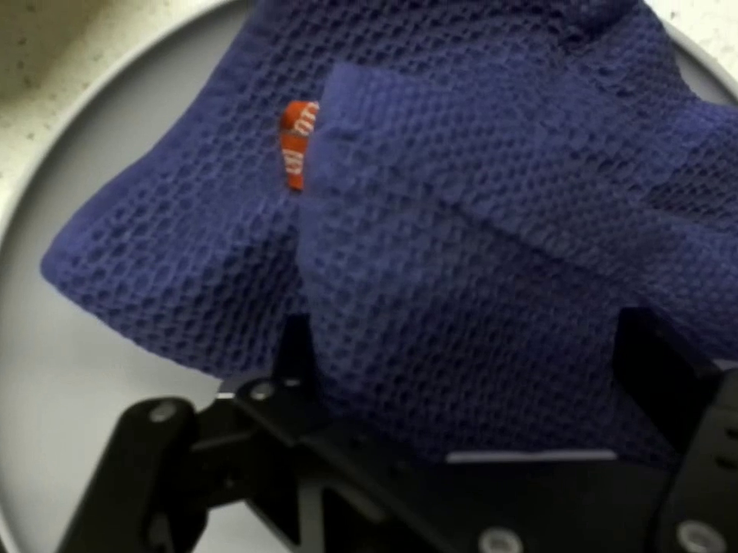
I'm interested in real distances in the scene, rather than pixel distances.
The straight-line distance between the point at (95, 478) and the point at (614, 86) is 15.2 centimeters.
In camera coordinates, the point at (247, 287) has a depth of 14.7 centimeters.
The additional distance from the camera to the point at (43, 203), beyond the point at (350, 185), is 2.9 centimeters.
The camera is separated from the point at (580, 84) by 15.2 centimeters.
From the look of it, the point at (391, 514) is 7.7 centimeters from the camera.
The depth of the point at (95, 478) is 8.8 centimeters.
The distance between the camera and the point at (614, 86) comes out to 15.2 centimeters.
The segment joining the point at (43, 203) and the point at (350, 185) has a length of 9.2 centimeters.
